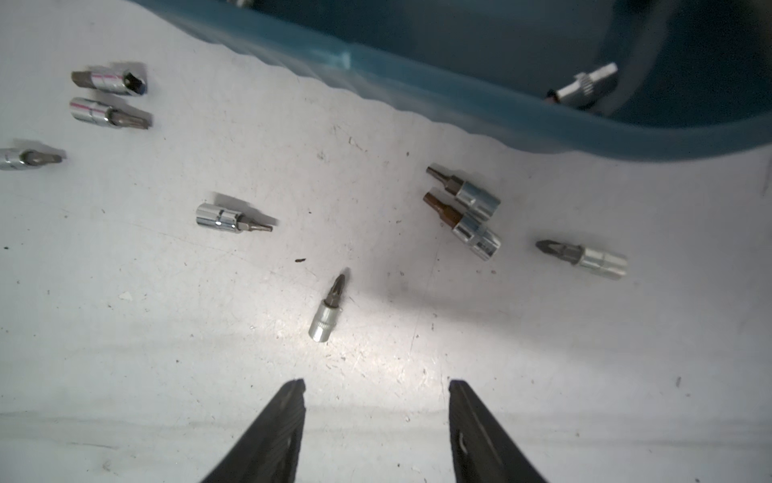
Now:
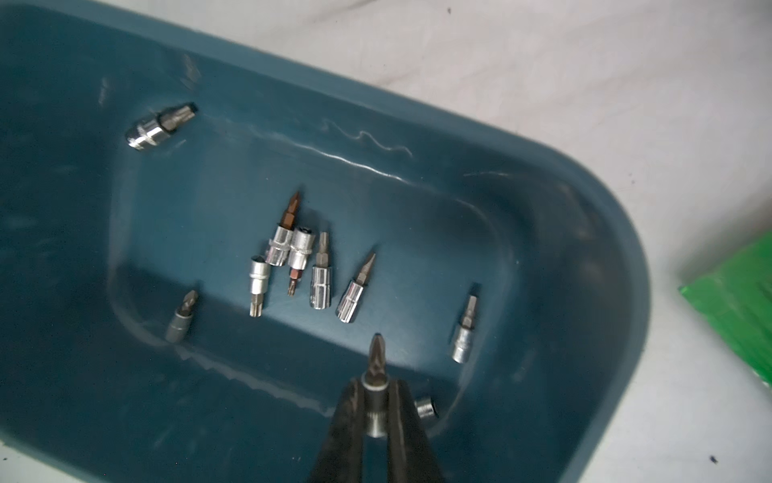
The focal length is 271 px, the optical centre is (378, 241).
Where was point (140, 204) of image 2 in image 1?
out of view
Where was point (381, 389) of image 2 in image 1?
moved
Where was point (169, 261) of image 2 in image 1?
out of view
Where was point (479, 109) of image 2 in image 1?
out of view
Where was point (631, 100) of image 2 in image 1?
out of view
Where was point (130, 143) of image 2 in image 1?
out of view
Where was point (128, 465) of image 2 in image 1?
out of view
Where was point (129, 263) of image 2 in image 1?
out of view
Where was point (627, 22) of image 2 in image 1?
out of view
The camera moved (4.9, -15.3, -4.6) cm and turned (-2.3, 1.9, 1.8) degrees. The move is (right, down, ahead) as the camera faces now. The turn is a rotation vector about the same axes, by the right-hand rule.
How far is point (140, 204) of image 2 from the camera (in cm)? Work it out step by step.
In image 1: out of view, so can't triangulate
Depth by eye ≈ 15.8 cm
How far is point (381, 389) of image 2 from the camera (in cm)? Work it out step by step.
In image 1: it moved, so can't triangulate
Depth by eye ≈ 8.7 cm
